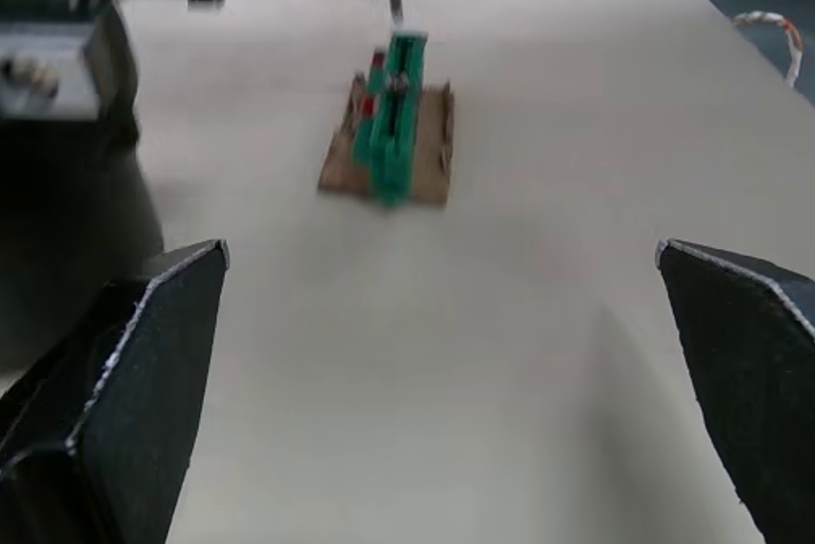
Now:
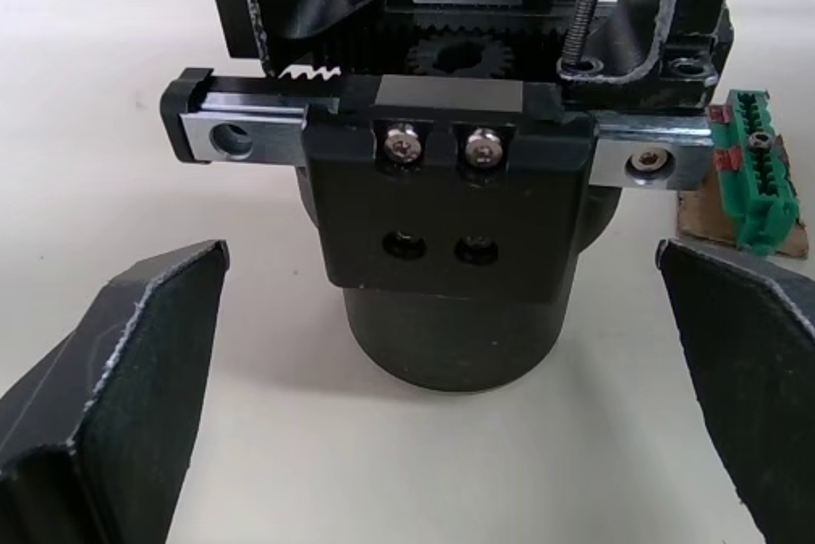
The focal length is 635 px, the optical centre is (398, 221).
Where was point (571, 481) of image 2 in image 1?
hidden
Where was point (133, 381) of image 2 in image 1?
on the gripper
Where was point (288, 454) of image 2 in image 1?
out of view
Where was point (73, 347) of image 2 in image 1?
on the gripper
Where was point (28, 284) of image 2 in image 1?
out of view
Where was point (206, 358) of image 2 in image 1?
on the gripper
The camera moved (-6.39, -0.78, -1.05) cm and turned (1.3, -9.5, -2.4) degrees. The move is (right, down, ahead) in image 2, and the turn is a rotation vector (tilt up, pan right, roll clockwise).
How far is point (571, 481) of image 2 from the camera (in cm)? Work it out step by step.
Match in image 1: hidden, so can't triangulate
Estimated depth ≈ 11.3 cm
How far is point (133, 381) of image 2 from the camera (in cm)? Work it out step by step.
Match in image 1: it moves with the camera, so can't triangulate
Estimated depth ≈ 6.5 cm
